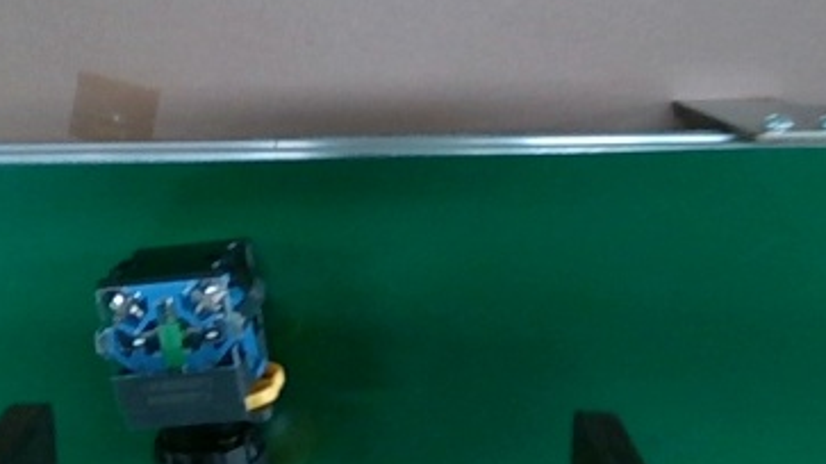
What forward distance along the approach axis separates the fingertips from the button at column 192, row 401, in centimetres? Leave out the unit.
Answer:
4
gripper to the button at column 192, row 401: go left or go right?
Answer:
left
